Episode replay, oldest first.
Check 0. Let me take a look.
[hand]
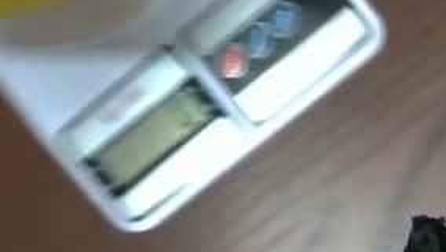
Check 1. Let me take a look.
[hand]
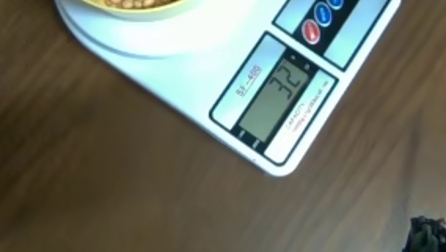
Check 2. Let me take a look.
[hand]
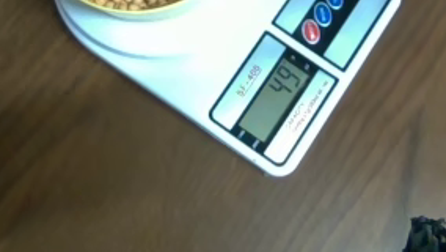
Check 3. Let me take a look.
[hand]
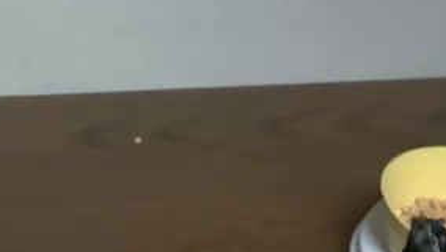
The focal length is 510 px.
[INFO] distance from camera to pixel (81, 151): 49.6 cm
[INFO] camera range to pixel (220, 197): 45.0 cm
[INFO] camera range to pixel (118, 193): 44.5 cm
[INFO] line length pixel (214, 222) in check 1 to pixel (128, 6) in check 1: 14.2 cm
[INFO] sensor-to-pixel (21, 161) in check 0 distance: 25.1 cm
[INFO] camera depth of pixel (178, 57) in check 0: 22.5 cm
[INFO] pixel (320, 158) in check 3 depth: 51.1 cm
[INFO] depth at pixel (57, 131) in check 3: 52.4 cm
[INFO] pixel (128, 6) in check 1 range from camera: 29.9 cm
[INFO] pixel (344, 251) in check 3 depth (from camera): 40.5 cm
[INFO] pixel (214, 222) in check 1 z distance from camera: 32.2 cm
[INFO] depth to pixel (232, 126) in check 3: 55.6 cm
